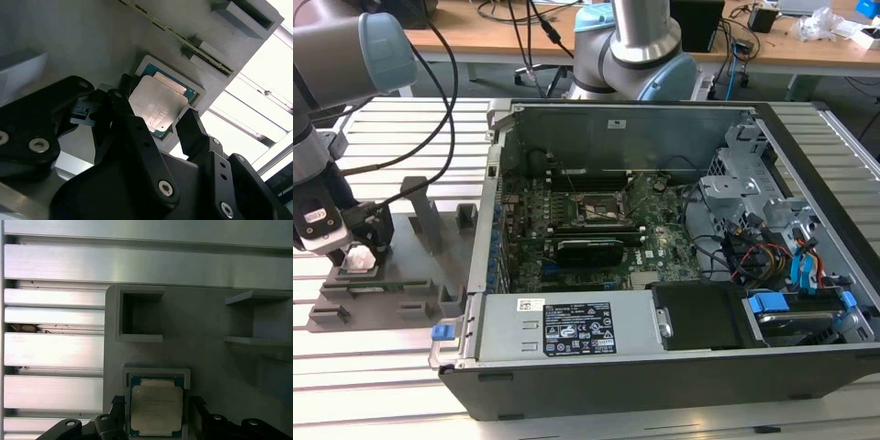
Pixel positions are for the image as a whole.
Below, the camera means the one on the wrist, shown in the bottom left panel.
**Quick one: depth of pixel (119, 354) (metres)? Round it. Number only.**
0.16

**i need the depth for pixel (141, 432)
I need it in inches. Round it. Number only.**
6

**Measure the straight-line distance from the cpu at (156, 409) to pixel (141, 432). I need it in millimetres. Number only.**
25

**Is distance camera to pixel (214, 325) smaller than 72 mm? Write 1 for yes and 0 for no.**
0

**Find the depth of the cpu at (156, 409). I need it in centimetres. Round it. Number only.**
15

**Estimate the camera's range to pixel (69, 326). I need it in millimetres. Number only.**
167

